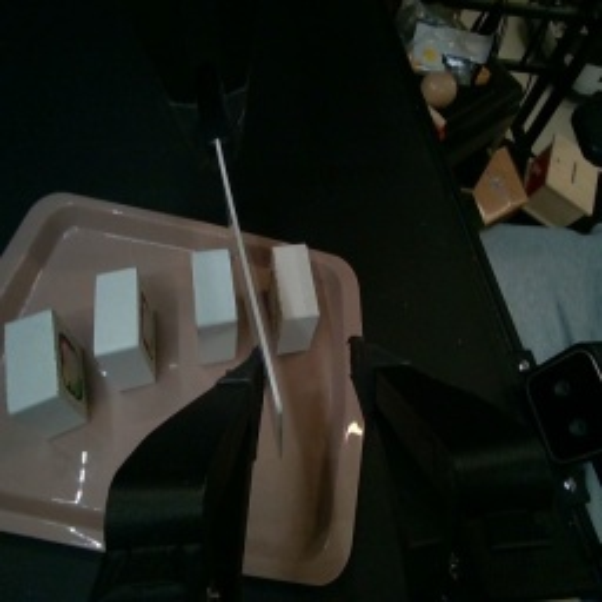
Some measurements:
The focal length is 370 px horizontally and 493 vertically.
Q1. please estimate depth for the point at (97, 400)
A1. 9.1 inches

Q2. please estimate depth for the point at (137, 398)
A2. 9.4 inches

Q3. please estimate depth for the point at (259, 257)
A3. 11.4 inches

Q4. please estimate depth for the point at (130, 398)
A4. 9.3 inches

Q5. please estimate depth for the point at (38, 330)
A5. 7.7 inches

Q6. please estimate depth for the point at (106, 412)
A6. 9.1 inches

